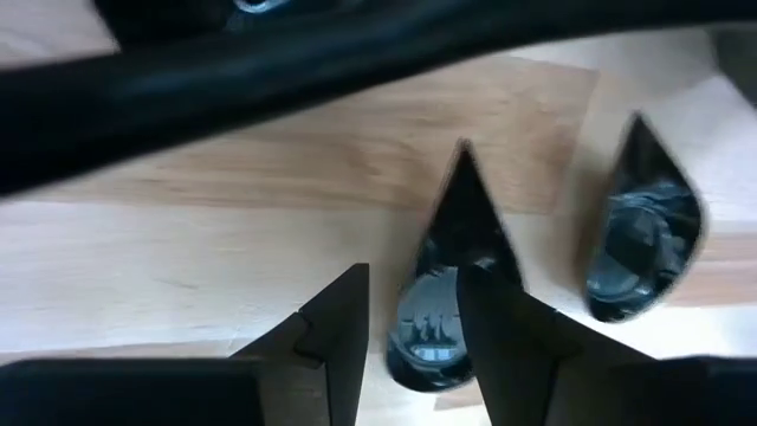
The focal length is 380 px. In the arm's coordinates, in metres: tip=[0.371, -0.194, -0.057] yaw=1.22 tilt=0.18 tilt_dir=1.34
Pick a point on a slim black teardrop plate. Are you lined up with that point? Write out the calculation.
Slim black teardrop plate: pixel (464, 244)
Where the gripper would land: (415, 281)
Offset right in the picture ≈ 0.013 m
Offset up in the picture ≈ 0.011 m
Picture right, in the arm's axes = (cos(yaw), sin(yaw)) = (cos(1.22), sin(1.22)) = (0.344, 0.939)
Picture up, in the arm's axes = (-sin(yaw), cos(yaw)) = (-0.939, 0.344)
Move = offset right × picture right + offset up × picture up = 0.013 × (0.344, 0.939) + 0.011 × (-0.939, 0.344) = (-0.006, 0.016) m
Goal = tip + move = (0.371, -0.194) + (-0.006, 0.016) = (0.365, -0.178) m
Length of the move = √((-0.006)² + 0.016²) = 0.017 m
Lined up (within 0.02 m)? 0.017 < 0.02, so yes
